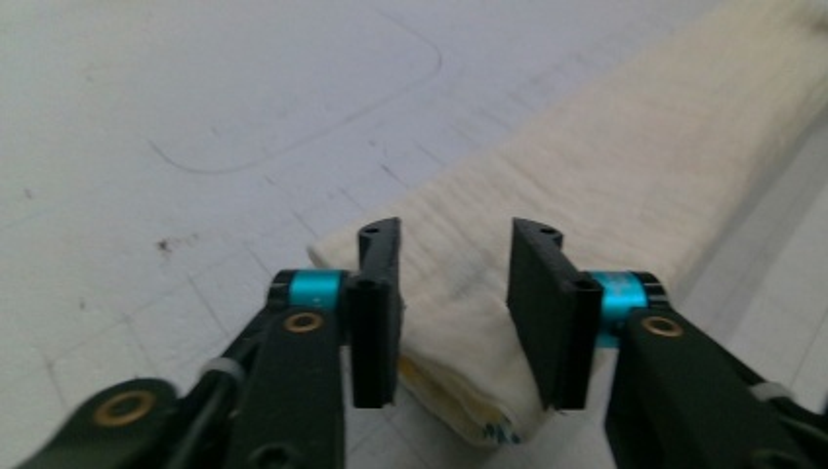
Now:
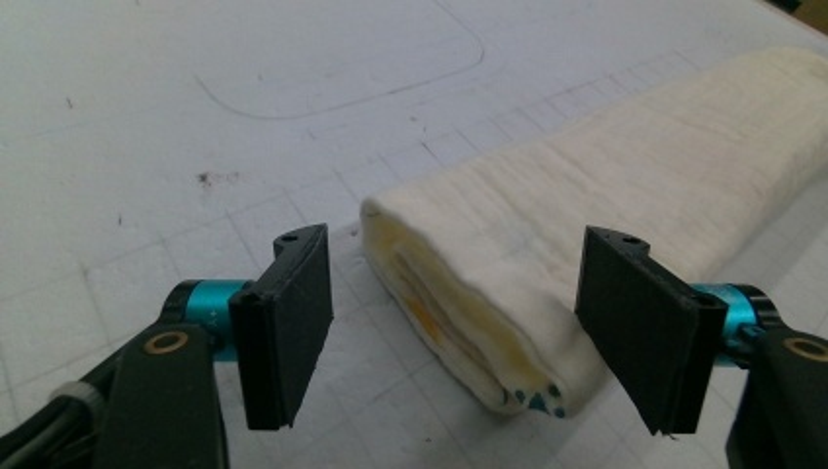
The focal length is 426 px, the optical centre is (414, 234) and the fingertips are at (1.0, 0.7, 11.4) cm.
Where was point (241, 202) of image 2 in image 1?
[202, 263]
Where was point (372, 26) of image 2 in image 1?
[322, 54]
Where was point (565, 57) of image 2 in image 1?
[527, 45]
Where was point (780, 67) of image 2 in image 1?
[760, 18]
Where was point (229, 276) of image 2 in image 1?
[194, 343]
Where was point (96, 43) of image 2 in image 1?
[51, 128]
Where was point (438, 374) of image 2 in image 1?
[416, 413]
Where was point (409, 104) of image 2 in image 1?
[366, 128]
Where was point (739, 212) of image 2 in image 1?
[715, 189]
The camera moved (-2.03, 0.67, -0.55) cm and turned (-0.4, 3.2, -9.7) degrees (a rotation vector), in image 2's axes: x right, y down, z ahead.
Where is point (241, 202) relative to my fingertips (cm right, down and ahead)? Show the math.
Match in image 1: (202, 263)
Lens distortion: small
Corrected for the turn = (202, 263) rotated by (0.4, -3.2, 9.7) degrees = (170, 222)
Disparity in x = 170 - 241 = -71 px
Pixels from centre = 170 - 414 = -244 px
Depth = (focal length × move right - pixels from centre × move ahead) / disparity = (426 × (-2.03) - (-244) × (-0.55)) / (-71) = (-864.78 - 134.2) / (-71) = -998.98 / (-71) = 14.1 cm
Right of the camera = (x - centre x) × depth / focal length = (241 - 414) × 14.1 / 426 = -5.7 cm
Down from the camera = (y - centre y) × depth / focal length = (202 - 234) × 14.1 / 426 = -1.1 cm
From the fingertips = (right, down, depth) - fingertips = (-5.7, -1.1, 14.1) - (1.0, 0.7, 11.4) = (-6.7, -1.8, 2.7) cm
Between the fingers? no
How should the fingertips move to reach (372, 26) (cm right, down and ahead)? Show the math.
Match in image 1: (322, 54)
Lens distortion: small
Corrected for the turn = (322, 54) rotated by (0.4, -3.2, 9.7) degrees = (329, 33)
Disparity in x = 329 - 372 = -43 px
Pixels from centre = 329 - 414 = -85 px
Depth = (focal length × move right - pixels from centre × move ahead) / disparity = (426 × (-2.03) - (-85) × (-0.55)) / (-43) = (-864.78 - 46.75) / (-43) = -911.53 / (-43) = 21.2 cm
Right of the camera = (x - centre x) × depth / focal length = (372 - 414) × 21.2 / 426 = -2.1 cm
Down from the camera = (y - centre y) × depth / focal length = (26 - 234) × 21.2 / 426 = -10.4 cm
From the fingertips = (right, down, depth) - fingertips = (-2.1, -10.4, 21.2) - (1.0, 0.7, 11.4) = (-3.1, -11.1, 9.8) cm
Between the fingers? no
